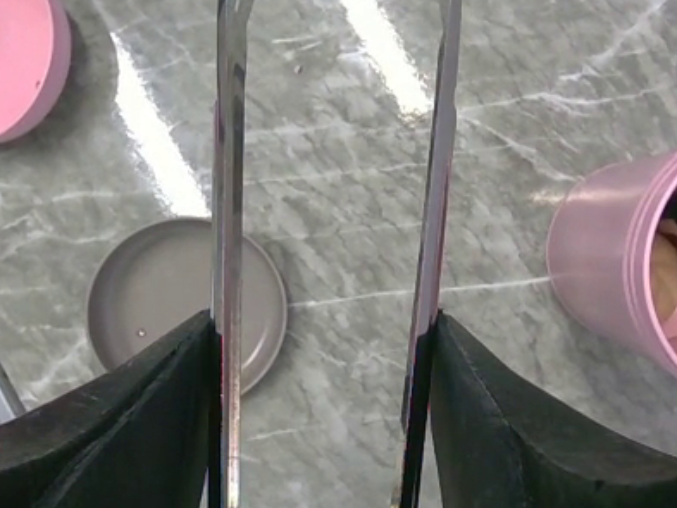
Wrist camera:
Which has more distance from the camera: the surface at 416,38 or the surface at 202,367?
surface at 416,38
how far away is the surface at 416,38 from the surface at 317,190
In cm, please. Just the number.
10.6
How far from the camera would you say the surface at 317,190 is? In cm, please. Just the number.
40.5
What's the distance from my viewpoint to the surface at 12,135? In cm, please. Just the number.
39.0
Need the closer of the surface at 565,410 and the surface at 624,69 to the camera.
surface at 565,410
I need to know: is the surface at 360,507 over 70 centimetres from the camera? Answer yes or no.
No
distance the surface at 12,135 and the surface at 360,507
In cm, please. Just the number.
30.0
